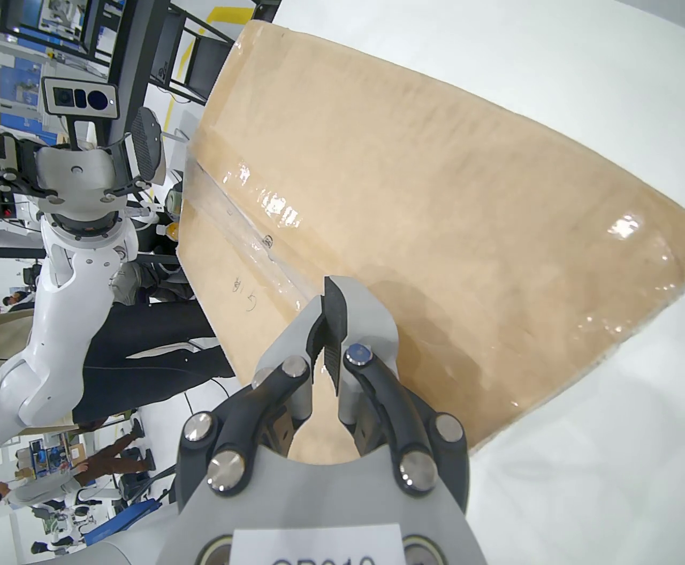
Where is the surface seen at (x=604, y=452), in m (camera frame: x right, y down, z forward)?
(0.218, 0.138, 0.190)

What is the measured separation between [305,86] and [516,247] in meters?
0.15

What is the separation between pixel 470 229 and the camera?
0.10 meters

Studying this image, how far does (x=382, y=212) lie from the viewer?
127mm

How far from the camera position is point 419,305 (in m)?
0.12

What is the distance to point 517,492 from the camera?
0.757 ft

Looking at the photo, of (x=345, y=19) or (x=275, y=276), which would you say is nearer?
(x=275, y=276)

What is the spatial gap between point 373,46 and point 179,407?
2.52 m

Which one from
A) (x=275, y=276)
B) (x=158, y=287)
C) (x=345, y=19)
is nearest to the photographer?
(x=275, y=276)

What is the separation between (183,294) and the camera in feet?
5.15

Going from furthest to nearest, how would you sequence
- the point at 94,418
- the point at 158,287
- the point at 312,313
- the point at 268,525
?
the point at 158,287 > the point at 94,418 > the point at 312,313 > the point at 268,525

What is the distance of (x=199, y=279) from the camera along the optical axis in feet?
0.85

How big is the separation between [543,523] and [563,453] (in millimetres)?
73

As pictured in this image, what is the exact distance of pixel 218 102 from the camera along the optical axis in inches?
8.56

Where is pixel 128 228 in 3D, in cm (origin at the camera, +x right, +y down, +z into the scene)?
(-26.6, -6.8, 32.4)

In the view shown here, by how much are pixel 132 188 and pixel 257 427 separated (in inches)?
10.13

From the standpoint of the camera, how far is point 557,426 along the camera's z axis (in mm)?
212

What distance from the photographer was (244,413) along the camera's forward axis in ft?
0.22

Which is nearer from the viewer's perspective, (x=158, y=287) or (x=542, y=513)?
(x=542, y=513)

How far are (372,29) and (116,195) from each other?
359 millimetres

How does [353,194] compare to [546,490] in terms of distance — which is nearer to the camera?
[353,194]

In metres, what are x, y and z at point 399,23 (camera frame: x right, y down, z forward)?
(0.077, -0.310, 0.288)

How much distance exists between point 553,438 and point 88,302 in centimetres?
55.8
